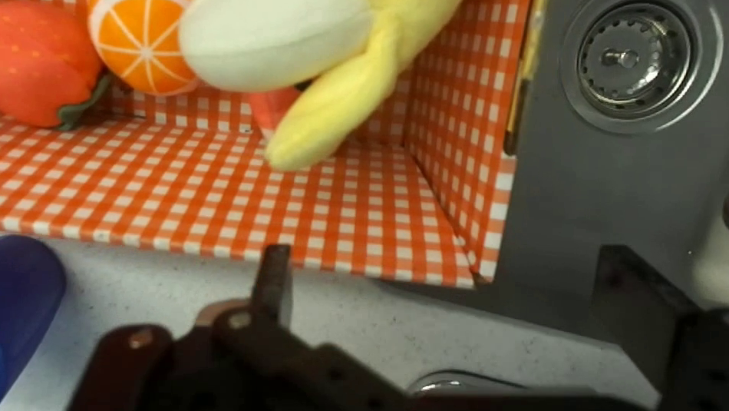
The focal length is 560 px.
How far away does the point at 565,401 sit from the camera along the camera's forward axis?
97 mm

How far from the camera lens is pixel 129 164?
234 millimetres

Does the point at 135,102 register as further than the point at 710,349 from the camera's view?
Yes

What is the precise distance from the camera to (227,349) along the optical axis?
10.8cm

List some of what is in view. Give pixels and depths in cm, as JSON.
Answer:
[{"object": "box", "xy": [186, 198], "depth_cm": 21.6}]

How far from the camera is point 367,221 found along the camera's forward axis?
219 mm

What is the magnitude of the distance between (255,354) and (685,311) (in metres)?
0.094

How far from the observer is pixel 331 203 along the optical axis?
228mm

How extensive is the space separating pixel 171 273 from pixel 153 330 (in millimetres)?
205

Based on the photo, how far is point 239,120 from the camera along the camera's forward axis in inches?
11.06

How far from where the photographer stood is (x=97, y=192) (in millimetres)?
209

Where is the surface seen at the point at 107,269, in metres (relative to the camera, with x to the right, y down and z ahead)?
(-0.140, 0.035, 0.301)

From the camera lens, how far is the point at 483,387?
319mm

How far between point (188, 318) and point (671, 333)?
25.0 centimetres

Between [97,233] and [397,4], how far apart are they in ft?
0.408

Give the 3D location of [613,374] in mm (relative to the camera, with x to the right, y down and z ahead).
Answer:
(138, 94, 323)

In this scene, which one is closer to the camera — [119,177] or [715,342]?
[715,342]

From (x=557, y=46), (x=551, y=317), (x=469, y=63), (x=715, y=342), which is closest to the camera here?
(x=715, y=342)
